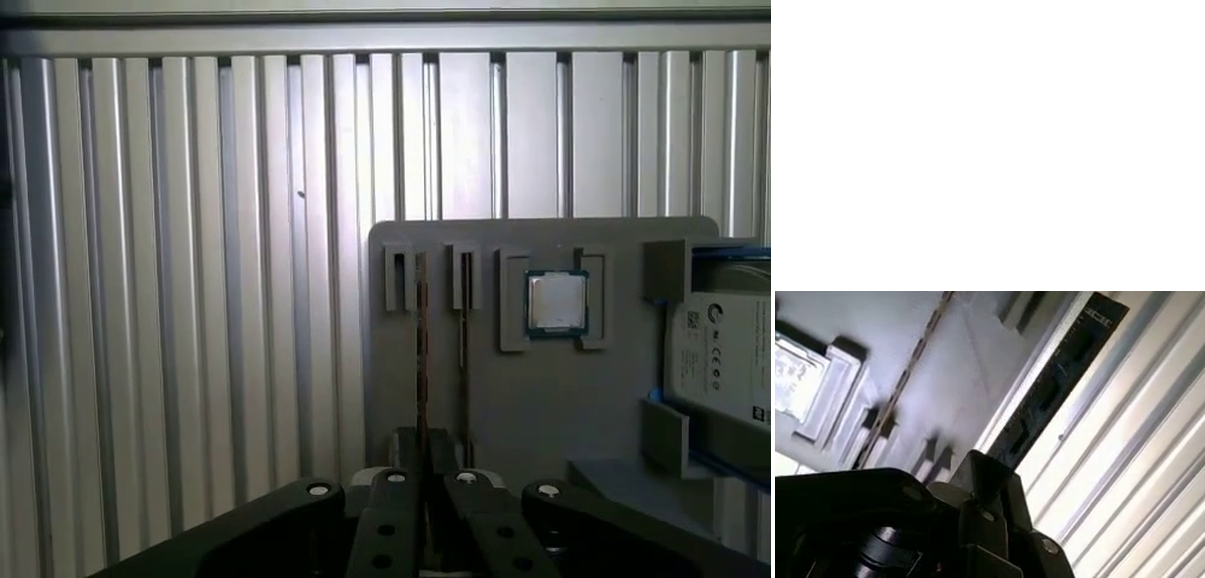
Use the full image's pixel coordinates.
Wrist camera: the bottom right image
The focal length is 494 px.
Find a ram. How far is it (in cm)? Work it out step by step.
Location: (1056, 378)
Opposite edges: (1001, 461), (1112, 300)
Apparent size = √((1112 - 1001)² + (461 - 300)²) = 196 px
Real size ≈ 5.5 cm
Distance from the camera = focal length × real size / apparent size = 494 × 5.5 / 196 = 13.9 cm
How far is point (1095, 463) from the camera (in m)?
0.286
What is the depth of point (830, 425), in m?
0.258
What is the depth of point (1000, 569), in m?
0.095
